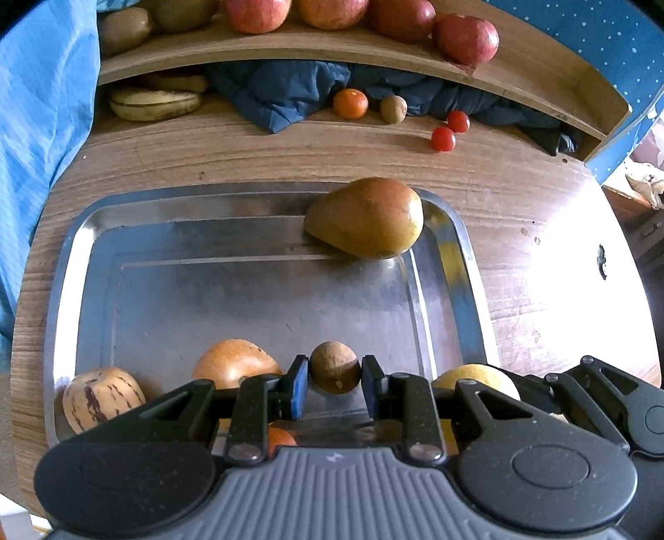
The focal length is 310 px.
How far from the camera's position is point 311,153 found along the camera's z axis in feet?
0.79

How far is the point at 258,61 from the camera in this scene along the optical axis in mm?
213

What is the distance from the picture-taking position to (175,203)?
19.0cm

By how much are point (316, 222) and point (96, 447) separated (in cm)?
17.0

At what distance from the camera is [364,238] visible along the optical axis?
176mm

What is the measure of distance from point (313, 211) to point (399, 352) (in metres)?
0.11

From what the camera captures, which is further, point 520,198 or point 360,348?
point 520,198

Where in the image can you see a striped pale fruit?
(101, 398)

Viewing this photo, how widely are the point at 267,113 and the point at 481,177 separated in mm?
213

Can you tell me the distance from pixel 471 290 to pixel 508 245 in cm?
8.1

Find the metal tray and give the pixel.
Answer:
(265, 286)

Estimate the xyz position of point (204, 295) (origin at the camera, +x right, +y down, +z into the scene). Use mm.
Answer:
(-83, 5, 182)

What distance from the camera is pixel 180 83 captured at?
0.745 feet

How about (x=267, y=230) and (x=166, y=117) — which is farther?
(x=166, y=117)

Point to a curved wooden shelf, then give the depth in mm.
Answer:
[518,70], 272 mm

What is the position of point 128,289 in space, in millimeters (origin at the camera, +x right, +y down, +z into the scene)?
(-140, 1, 173)

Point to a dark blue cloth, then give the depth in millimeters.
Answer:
(290, 93), 231 millimeters

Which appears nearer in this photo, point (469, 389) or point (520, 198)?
point (469, 389)

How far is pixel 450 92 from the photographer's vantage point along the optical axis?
0.867 feet

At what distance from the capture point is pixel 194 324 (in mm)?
175

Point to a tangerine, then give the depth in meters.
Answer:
(351,103), 0.247 meters

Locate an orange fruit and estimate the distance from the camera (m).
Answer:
[235,363], 0.136 m

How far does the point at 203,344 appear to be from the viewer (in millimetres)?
172
